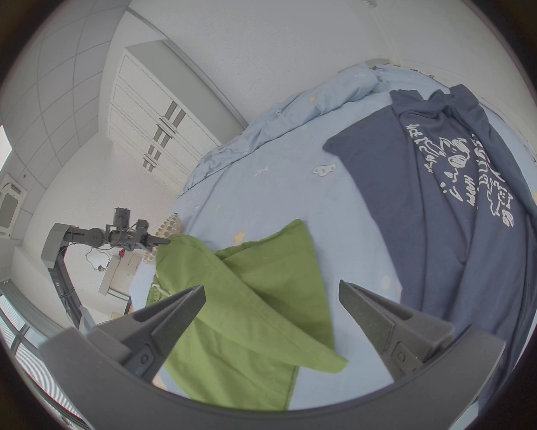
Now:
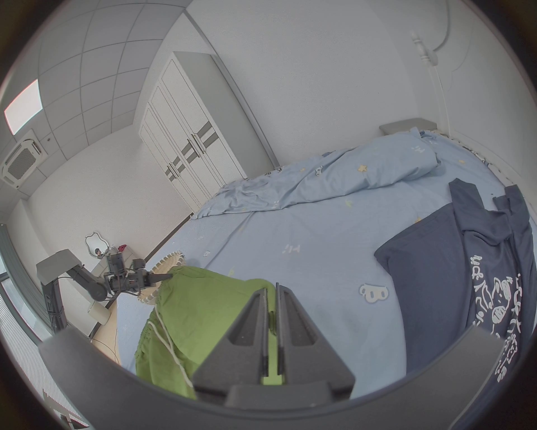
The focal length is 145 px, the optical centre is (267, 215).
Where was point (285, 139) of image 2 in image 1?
[250, 101]
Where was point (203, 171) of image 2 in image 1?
[179, 151]
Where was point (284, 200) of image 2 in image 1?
[253, 144]
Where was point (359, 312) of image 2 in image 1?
[315, 184]
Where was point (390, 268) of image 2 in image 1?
[335, 150]
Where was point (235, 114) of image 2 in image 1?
[197, 88]
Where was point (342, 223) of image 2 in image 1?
[299, 141]
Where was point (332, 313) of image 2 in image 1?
[294, 192]
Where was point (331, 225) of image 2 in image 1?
[290, 145]
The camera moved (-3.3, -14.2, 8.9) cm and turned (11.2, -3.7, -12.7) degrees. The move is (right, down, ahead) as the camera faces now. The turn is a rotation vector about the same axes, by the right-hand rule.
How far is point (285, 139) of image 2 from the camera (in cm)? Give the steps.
Same point in image 1: (250, 101)
Lens distortion: too large to triangulate
Depth by eye ~ 145.3 cm
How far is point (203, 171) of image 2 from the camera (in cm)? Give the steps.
Same point in image 1: (179, 151)
Lens distortion: too large to triangulate
Depth by eye ~ 156.1 cm
